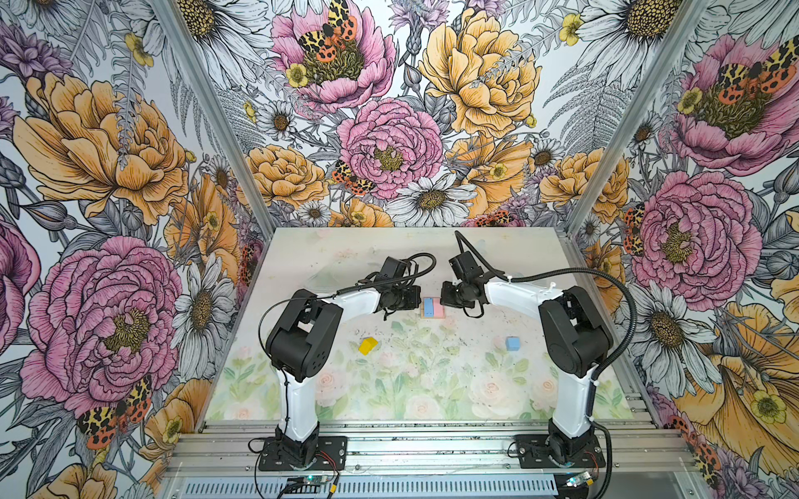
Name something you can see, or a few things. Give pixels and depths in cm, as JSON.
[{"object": "yellow wood block", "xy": [369, 343], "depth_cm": 91.9}, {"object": "aluminium rail frame", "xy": [408, 448], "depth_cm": 77.5}, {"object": "vented metal grille", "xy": [188, 487], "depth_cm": 71.0}]
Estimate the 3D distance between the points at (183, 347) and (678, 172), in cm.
131.3
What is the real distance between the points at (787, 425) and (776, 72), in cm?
64.4
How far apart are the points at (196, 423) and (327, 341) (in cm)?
59.6
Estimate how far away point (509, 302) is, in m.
0.668
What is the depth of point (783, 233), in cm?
57.7
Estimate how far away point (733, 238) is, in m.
0.663
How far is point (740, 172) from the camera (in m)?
0.647
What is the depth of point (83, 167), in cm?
54.4
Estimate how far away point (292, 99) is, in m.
0.884
